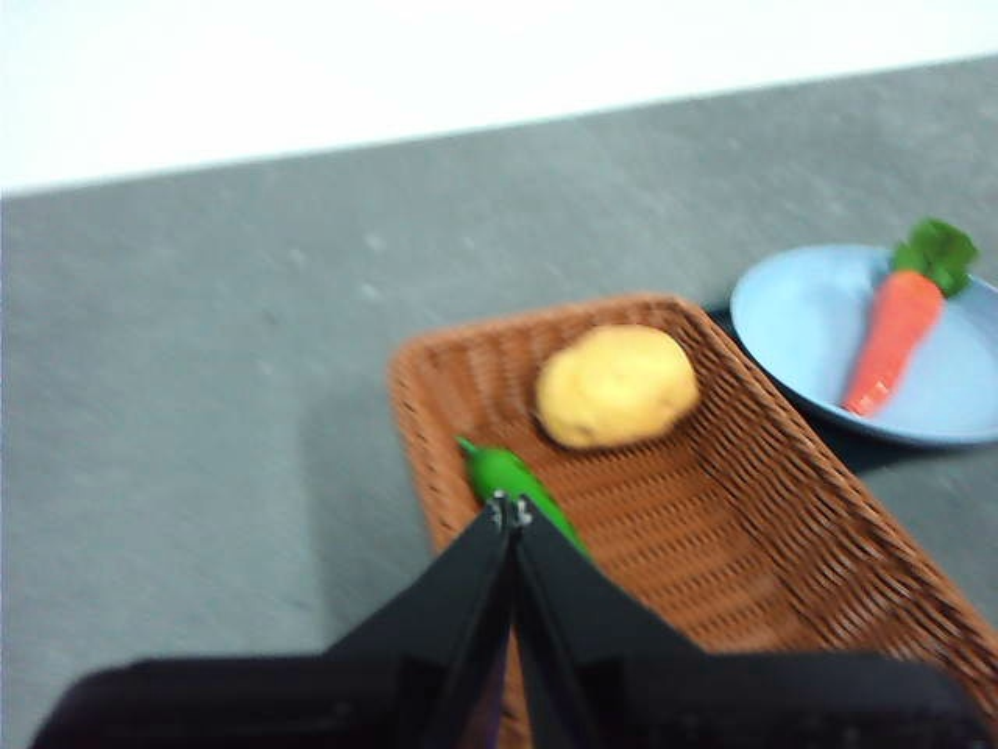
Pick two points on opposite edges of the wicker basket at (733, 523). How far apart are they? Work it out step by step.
Real size ≈ 27.4 cm
Edges: (392, 362), (933, 564)
Size in pixels = sqrt((933 - 392)^2 + (564 - 362)^2) = 577 px
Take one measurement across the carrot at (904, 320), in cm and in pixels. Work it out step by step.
Real size ≈ 4.6 cm
Edges: (873, 299), (926, 335)
Size in pixels = sqrt((926 - 873)^2 + (335 - 299)^2) = 64 px
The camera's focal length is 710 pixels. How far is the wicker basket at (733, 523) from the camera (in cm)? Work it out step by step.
Distance from the camera = focal length * real size / size in pixels = 710 * 27.4 / 577 = 33.7 cm
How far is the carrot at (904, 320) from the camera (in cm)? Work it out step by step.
Distance from the camera = focal length * real size / size in pixels = 710 * 4.6 / 64 = 51.0 cm
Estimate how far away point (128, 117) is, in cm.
65.9
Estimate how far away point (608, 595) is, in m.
0.092
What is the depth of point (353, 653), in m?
0.078
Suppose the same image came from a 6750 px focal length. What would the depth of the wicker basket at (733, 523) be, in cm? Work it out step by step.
Distance from the camera = focal length * real size / size in pixels = 6750 * 27.4 / 577 = 320.5 cm
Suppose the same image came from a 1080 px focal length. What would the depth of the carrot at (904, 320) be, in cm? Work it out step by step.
Distance from the camera = focal length * real size / size in pixels = 1080 * 4.6 / 64 = 77.6 cm
